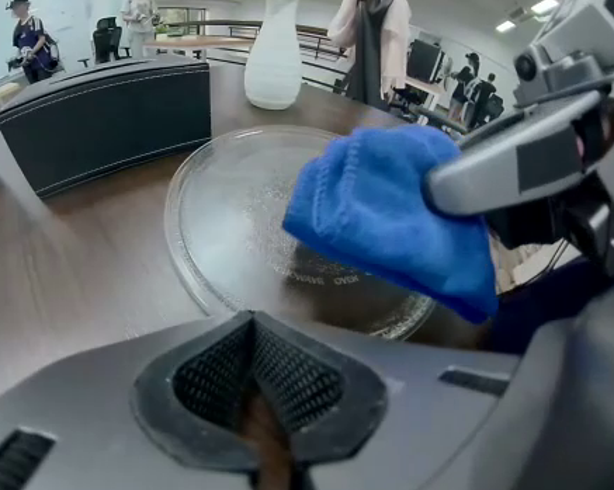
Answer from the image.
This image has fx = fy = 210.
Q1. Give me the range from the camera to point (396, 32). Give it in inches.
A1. About 18.7 in.

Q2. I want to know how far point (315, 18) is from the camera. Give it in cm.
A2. About 282.1 cm.

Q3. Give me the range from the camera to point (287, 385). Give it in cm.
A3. About 8.2 cm.

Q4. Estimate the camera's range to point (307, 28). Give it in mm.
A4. About 1708 mm.

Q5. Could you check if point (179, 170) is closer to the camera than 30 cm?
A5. Yes.

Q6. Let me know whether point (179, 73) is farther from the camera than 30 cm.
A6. No.

